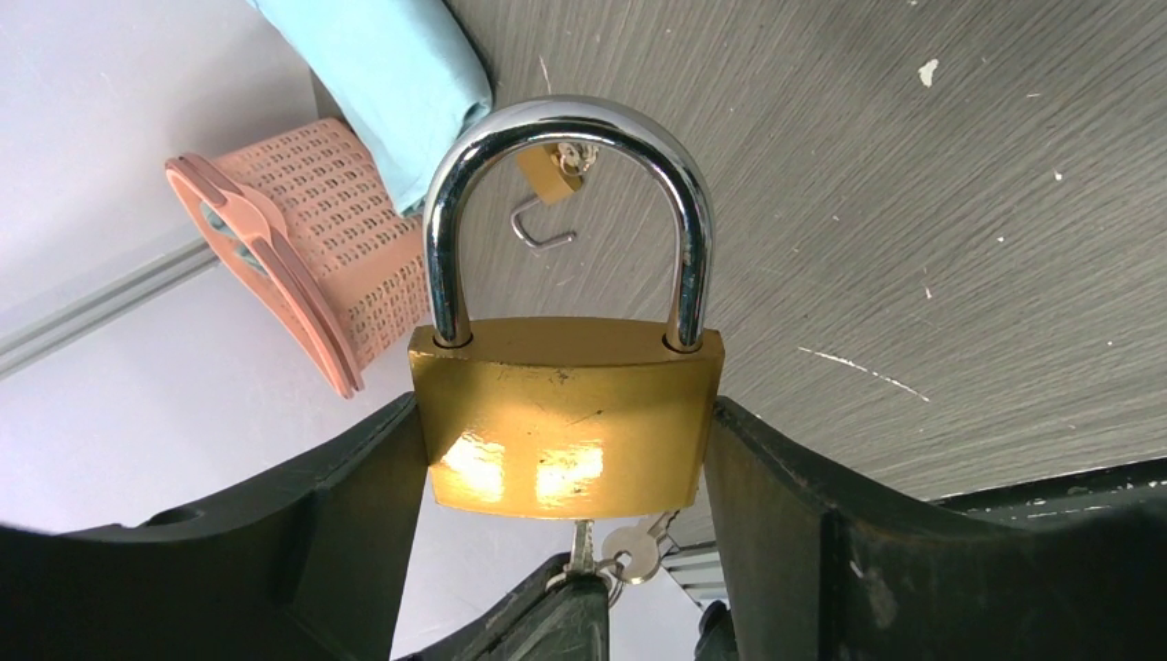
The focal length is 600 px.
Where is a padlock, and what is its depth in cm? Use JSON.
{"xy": [564, 400], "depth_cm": 12.6}
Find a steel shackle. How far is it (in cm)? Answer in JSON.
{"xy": [545, 120], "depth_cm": 10.0}
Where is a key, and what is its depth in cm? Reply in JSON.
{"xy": [633, 540], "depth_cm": 18.9}
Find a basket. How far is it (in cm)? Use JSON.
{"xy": [302, 226], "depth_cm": 58.3}
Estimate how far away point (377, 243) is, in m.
0.599
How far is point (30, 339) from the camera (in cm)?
69.6
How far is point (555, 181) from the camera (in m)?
0.435
